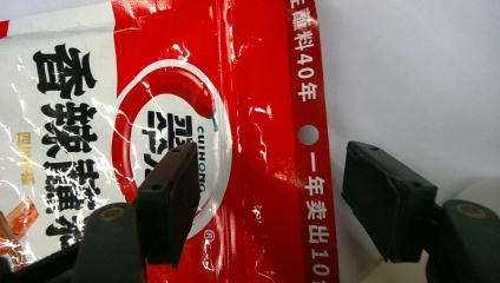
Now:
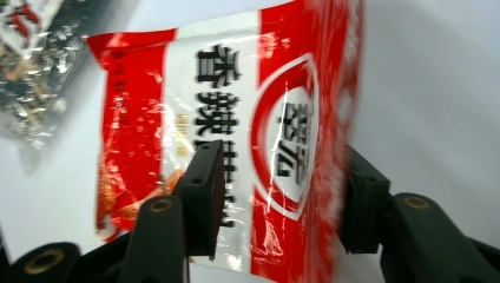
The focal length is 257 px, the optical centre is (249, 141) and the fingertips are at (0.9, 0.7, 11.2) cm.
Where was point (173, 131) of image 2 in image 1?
[12, 154]
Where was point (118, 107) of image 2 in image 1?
out of view
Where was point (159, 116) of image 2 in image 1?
out of view
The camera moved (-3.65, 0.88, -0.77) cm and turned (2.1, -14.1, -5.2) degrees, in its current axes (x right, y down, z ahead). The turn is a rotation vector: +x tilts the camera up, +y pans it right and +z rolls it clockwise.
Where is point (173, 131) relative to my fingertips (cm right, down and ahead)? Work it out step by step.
Match in image 1: (12, 154)
Lens distortion: small
Without the rotation = (12, 154) rotated by (-2.1, 14.1, 5.2) degrees = (108, 145)
Parallax in x = 108 - 173 = -65 px
Pixels from centre = 108 - 249 = -141 px
Depth = (focal length × move right - pixels from centre × move ahead) / parallax = (257 × (-3.65) - (-141) × (-0.77)) / (-65) = (-938.05 - 108.57) / (-65) = -1046.62 / (-65) = 16.1 cm
Right of the camera = (x - centre x) × depth / focal length = (173 - 249) × 16.1 / 257 = -4.8 cm
Down from the camera = (y - centre y) × depth / focal length = (131 - 141) × 16.1 / 257 = -0.6 cm
Offset = (right, down, depth) - fingertips = (-4.8, -0.6, 16.1) - (0.9, 0.7, 11.2) = (-5.7, -1.3, 4.9) cm
Would closing now pinch that exact spot? no
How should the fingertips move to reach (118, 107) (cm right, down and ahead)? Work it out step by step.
Match in image 1: out of view, so can't triangulate
Estimated depth ≈ 16.3 cm
Right of the camera = (x - centre x) × depth / focal length = (118 - 249) × 16.3 / 257 = -8.3 cm
Down from the camera = (y - centre y) × depth / focal length = (107 - 141) × 16.3 / 257 = -2.2 cm
Offset = (right, down, depth) - fingertips = (-8.3, -2.2, 16.3) - (0.9, 0.7, 11.2) = (-9.2, -2.9, 5.1) cm
Would closing now pinch that exact spot? no
